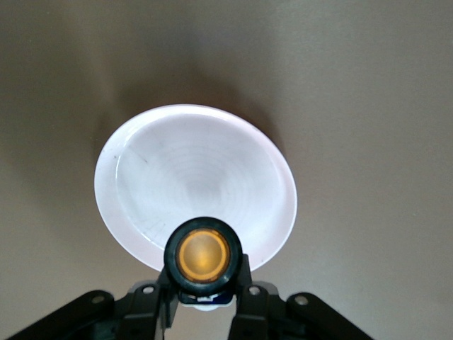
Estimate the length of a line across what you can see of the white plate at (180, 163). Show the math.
Physical size ~ 17.8 cm
Edges: (95, 188), (294, 186)
Size in the image = sqrt((294 - 95)**2 + (188 - 186)**2) = 199 px
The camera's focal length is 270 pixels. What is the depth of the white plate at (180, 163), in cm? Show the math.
Distance = focal length * physical size / size in the image = 270 * 17.8 / 199 = 24.2 cm
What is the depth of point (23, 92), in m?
0.23
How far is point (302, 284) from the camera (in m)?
0.30
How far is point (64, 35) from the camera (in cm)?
21.0
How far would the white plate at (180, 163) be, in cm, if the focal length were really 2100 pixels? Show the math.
Distance = focal length * physical size / size in the image = 2100 * 17.8 / 199 = 187.8 cm
